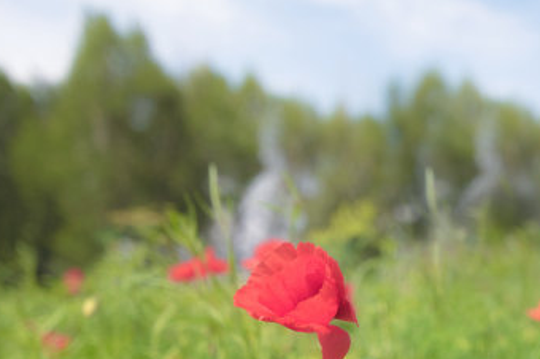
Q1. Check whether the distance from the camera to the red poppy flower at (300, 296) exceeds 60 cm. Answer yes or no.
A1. No

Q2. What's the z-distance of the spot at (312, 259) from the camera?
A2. 40.6 cm, roughly.

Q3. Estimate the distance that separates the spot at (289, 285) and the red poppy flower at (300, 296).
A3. Close to 0.7 cm.

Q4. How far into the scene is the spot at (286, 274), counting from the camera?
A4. It's 40.1 cm away.

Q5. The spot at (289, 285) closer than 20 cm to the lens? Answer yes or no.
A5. No

